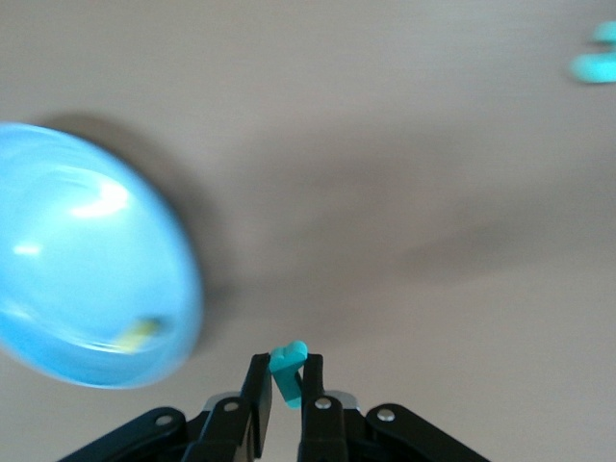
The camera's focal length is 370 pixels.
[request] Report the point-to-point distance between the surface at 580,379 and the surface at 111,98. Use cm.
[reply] 34.2 cm
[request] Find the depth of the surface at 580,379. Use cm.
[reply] 23.5 cm
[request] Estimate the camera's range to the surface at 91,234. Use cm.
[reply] 25.9 cm
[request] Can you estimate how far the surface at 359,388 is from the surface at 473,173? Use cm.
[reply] 16.9 cm
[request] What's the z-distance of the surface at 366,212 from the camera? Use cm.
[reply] 22.2 cm
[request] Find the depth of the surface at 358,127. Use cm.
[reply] 20.6 cm
